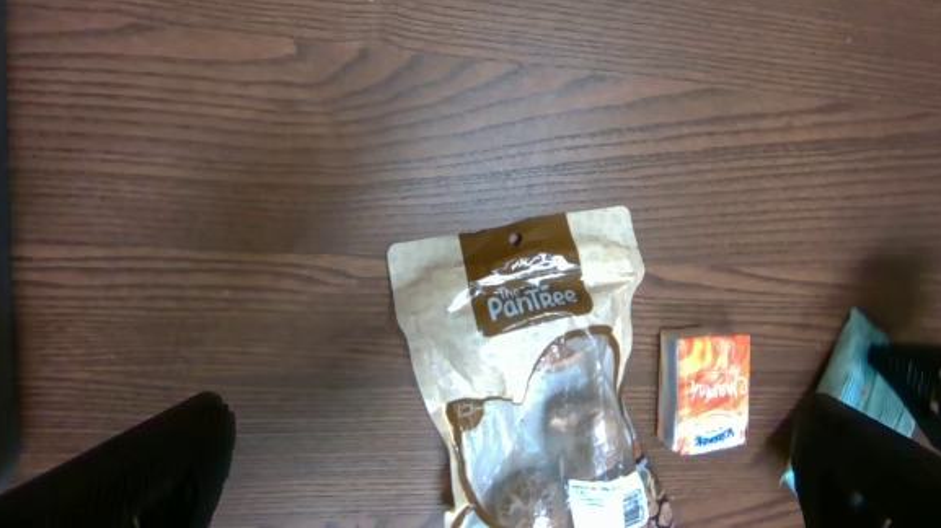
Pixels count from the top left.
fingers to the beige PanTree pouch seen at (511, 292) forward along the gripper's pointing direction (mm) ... 191
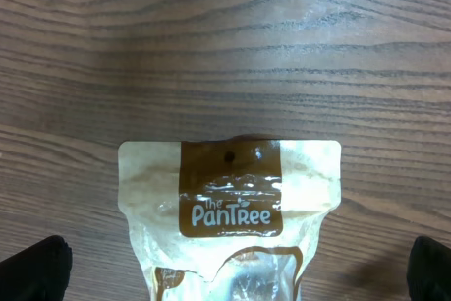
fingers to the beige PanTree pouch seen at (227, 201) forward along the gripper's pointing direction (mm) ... 105
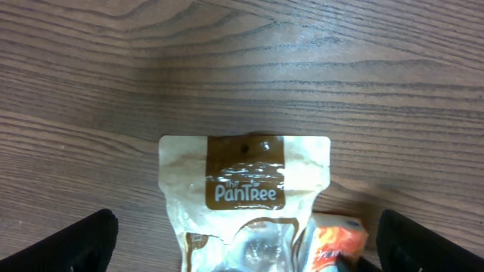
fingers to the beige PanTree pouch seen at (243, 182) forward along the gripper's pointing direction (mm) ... 103
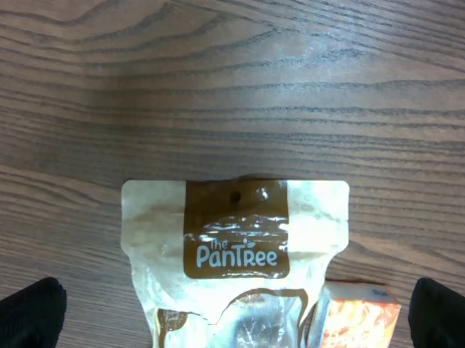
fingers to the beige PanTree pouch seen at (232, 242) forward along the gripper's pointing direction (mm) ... 102
